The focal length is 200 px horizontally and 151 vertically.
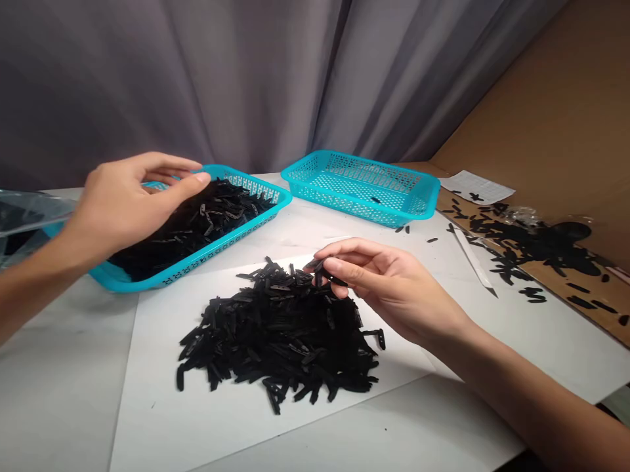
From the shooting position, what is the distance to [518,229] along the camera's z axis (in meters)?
0.434

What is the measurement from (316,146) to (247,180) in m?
0.205

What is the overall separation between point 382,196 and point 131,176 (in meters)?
0.444

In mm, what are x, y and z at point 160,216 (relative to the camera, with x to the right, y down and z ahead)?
(-123, -20, 149)

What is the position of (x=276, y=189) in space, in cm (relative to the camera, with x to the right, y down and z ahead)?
(-6.6, -10.5, 33.8)

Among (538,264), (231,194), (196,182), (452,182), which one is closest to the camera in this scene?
(196,182)

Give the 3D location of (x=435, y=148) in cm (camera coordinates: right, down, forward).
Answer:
(33.4, -32.8, 61.2)

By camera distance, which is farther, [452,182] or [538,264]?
[452,182]

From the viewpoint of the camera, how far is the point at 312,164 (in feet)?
1.535

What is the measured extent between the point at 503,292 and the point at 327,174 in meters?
0.430

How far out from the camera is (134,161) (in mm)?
148

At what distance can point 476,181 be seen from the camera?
1.773ft

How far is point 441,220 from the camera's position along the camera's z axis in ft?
1.441

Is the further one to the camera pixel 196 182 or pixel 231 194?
pixel 231 194

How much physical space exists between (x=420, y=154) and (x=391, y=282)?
2.069 ft

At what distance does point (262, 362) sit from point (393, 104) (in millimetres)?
595

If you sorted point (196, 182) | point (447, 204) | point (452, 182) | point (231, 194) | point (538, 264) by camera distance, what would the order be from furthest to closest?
point (452, 182) → point (447, 204) → point (538, 264) → point (231, 194) → point (196, 182)

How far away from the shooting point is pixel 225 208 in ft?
0.960

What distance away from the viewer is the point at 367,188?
48.5 cm

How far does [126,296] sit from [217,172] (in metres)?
0.304

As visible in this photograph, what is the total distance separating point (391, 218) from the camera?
390mm

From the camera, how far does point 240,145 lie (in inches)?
17.20

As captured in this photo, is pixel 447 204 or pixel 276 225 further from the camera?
pixel 447 204
